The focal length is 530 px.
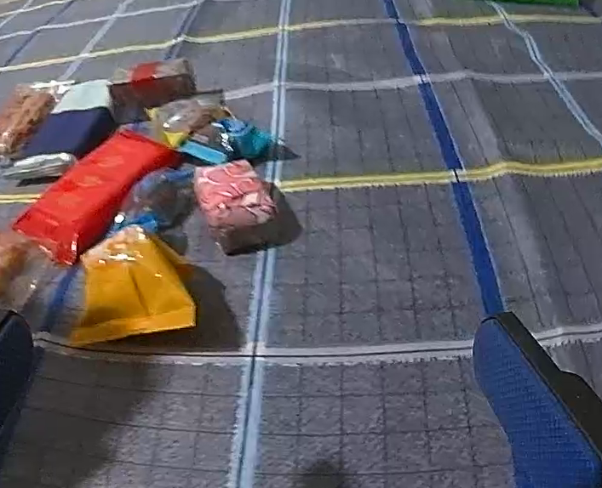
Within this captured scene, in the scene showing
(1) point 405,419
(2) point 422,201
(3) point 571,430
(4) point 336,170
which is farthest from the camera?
(4) point 336,170

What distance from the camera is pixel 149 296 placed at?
21.6 cm

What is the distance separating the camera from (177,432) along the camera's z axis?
19.7 cm

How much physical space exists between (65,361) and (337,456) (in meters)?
0.13

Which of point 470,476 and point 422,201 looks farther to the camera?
point 422,201

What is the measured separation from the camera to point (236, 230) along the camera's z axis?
250 mm

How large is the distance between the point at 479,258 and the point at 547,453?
17.2 cm

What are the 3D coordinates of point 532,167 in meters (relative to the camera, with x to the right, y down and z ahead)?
(0.135, -0.040, 0.281)

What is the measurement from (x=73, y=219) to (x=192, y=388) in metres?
0.13

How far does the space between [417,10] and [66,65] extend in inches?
13.69

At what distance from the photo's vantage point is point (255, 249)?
10.35 inches

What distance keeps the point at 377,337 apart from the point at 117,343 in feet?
0.38

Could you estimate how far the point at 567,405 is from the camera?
0.252ft

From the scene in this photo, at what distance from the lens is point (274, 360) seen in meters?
0.22

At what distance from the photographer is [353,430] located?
19.2cm

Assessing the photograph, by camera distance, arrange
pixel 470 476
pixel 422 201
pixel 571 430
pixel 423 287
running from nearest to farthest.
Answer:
1. pixel 571 430
2. pixel 470 476
3. pixel 423 287
4. pixel 422 201

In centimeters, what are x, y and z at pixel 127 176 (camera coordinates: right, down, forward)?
(-10.2, -3.8, 29.6)

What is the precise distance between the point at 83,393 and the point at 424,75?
1.008 feet

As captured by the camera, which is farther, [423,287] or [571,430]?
[423,287]

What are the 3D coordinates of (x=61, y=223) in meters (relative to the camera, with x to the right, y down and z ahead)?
(-0.134, -0.009, 0.274)

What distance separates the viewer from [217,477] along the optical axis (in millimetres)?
183

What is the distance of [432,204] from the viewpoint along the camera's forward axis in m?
0.27

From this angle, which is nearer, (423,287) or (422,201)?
(423,287)
